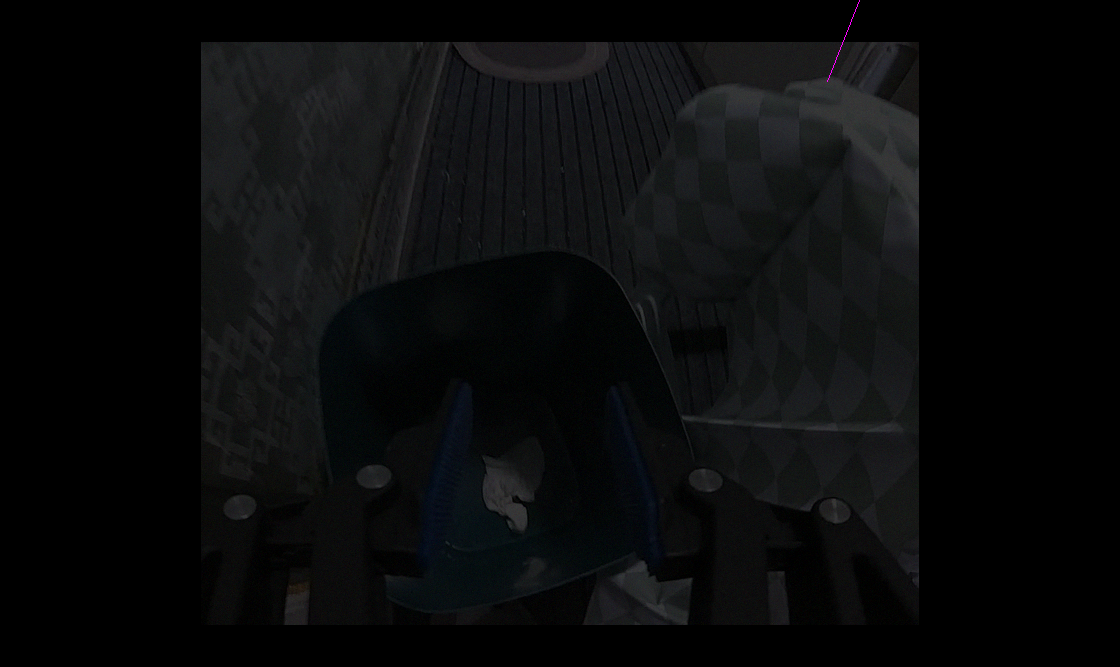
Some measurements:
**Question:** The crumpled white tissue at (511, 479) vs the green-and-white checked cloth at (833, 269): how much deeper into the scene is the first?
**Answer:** approx. 301 mm

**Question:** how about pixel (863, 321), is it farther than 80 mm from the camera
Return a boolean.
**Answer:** true

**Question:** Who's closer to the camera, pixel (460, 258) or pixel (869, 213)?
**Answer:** pixel (869, 213)

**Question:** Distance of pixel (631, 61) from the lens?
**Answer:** approx. 928 mm

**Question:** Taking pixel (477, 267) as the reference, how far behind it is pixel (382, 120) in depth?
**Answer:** approx. 188 mm

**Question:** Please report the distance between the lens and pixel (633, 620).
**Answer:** approx. 249 mm

